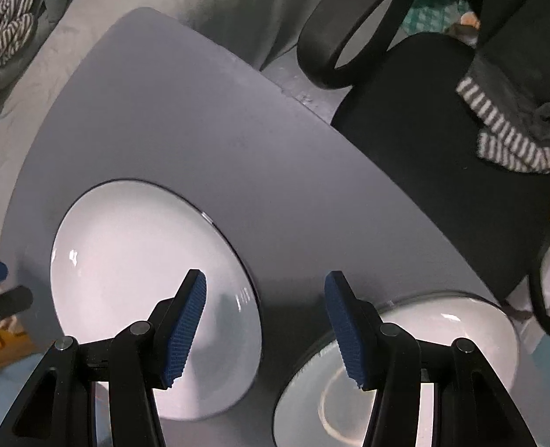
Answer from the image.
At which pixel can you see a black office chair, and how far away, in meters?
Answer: column 429, row 115, 0.330 meters
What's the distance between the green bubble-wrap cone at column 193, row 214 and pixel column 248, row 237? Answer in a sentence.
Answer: I don't see a green bubble-wrap cone.
